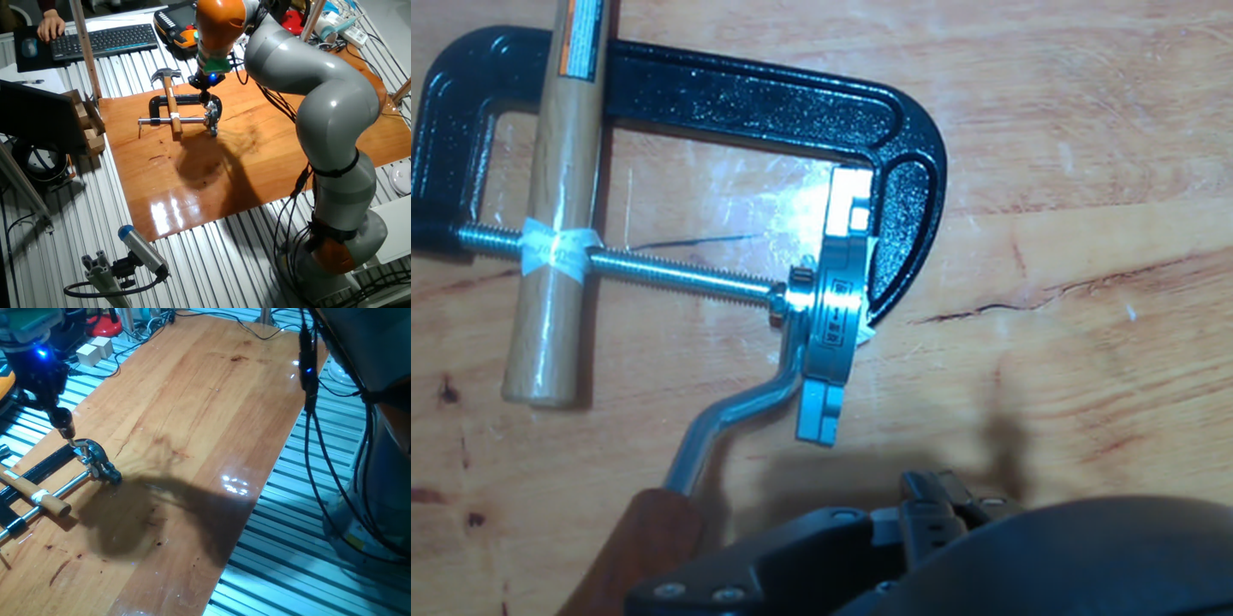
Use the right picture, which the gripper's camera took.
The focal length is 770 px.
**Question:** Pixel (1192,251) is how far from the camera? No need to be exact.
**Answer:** ~0.45 m

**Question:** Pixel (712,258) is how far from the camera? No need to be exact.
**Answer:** ~0.44 m

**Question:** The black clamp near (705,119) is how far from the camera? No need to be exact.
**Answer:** ~0.44 m

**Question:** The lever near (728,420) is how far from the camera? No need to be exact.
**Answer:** ~0.32 m

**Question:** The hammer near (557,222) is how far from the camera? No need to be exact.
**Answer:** ~0.39 m

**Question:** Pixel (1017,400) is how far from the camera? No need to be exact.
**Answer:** ~0.45 m

